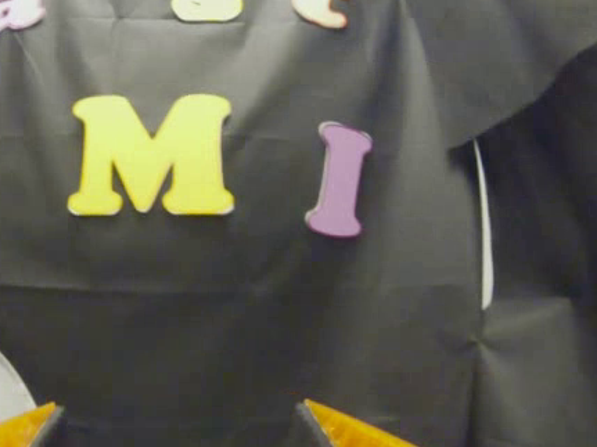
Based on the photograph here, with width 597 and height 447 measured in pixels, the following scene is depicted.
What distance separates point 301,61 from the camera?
3.753ft

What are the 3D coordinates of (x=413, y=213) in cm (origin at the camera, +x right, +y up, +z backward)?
(29.6, 2.9, -111.4)

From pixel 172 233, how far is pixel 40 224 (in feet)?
1.07

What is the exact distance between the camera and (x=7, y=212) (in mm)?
921

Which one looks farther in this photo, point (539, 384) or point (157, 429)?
point (157, 429)

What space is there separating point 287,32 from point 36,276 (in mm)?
1000

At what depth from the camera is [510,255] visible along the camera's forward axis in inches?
38.51

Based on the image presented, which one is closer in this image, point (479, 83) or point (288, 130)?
point (479, 83)

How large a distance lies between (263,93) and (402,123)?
38.1 centimetres

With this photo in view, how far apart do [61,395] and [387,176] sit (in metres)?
1.04

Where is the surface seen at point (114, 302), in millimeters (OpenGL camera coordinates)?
(-423, -213, -961)

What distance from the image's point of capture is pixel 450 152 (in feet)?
3.69

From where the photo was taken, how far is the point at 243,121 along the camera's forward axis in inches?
42.52

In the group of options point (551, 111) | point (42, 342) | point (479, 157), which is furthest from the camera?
point (479, 157)

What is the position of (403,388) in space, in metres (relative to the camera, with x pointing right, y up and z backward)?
(0.292, -0.473, -1.057)

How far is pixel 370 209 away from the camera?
44.35 inches

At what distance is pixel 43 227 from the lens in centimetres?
94.0

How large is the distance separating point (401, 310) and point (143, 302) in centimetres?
63.0

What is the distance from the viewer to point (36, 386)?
88.8 cm

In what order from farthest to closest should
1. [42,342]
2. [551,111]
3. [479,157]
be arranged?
[479,157], [42,342], [551,111]

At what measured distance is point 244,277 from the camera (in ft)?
3.41

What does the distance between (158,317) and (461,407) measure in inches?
32.32
